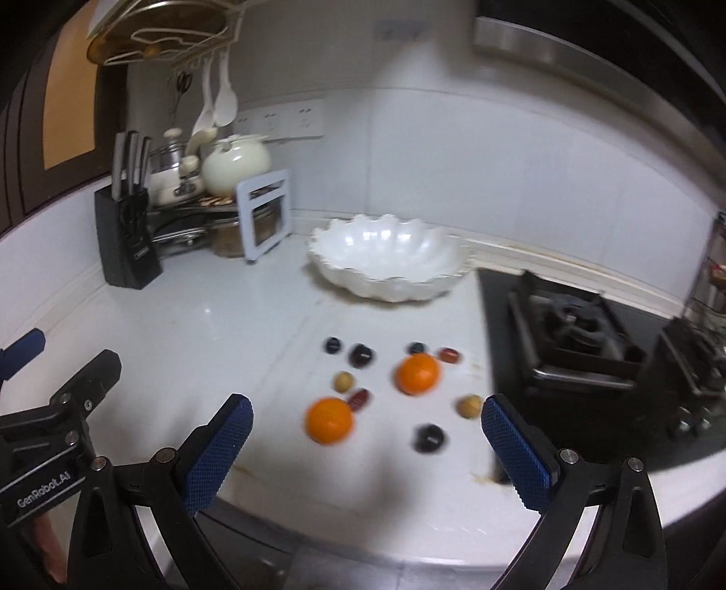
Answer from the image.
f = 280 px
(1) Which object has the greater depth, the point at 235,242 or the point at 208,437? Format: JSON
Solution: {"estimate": "point at 235,242"}
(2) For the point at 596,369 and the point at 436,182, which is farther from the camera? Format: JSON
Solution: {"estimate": "point at 436,182"}
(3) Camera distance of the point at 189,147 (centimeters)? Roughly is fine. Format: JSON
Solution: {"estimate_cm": 43}
